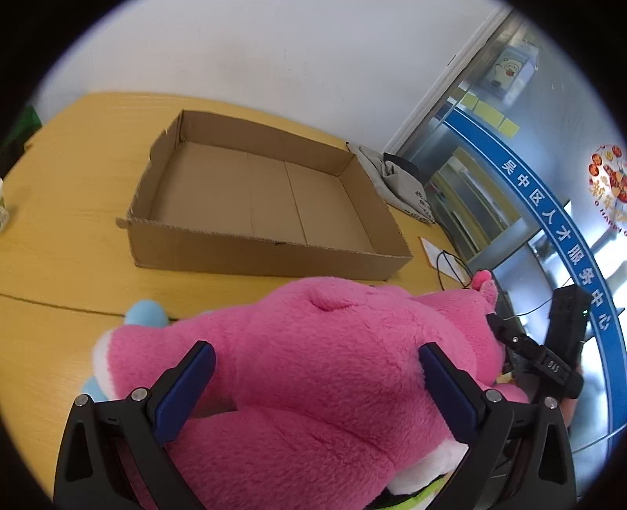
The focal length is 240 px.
Input: Determine whether the empty cardboard box at column 258, row 200 is positioned at a distance of less than 20 cm from the camera. Write 1 for yes and 0 for no.
Output: 0
Input: Distance from camera to pixel column 132, row 206: does it exceed 30 cm? Write 1 for yes and 0 for no.
Output: 0
Input: Does pixel column 225, row 137 sit beyond the 23 cm mark from the camera? Write 1 for yes and 0 for no.
Output: 1
Input: Give an estimate of the distance between pixel column 136, row 275 and pixel column 178, row 417. Answer in a sentence.
Output: The distance of pixel column 136, row 275 from pixel column 178, row 417 is about 24.4 cm.
Input: How distant is the empty cardboard box at column 258, row 200 from pixel column 225, row 137? Answer in a sentence.
Output: Taking depth into account, pixel column 225, row 137 and the empty cardboard box at column 258, row 200 are 18.6 cm apart.
Input: For this photo, is pixel column 511, row 277 or pixel column 136, row 275 closer to the camera? Answer in a sentence.
Output: Of pixel column 511, row 277 and pixel column 136, row 275, nearest the camera position is pixel column 136, row 275.
Input: Guess how far pixel column 502, row 254 is from the lens. Answer in a sentence.
Output: The distance between the camera and pixel column 502, row 254 comes out to 64.2 cm.
Input: What distance is there between pixel column 502, row 254 and pixel column 442, row 115? Answer in a sentence.
Output: The 3D distance between pixel column 502, row 254 and pixel column 442, row 115 comes to 66.1 cm.
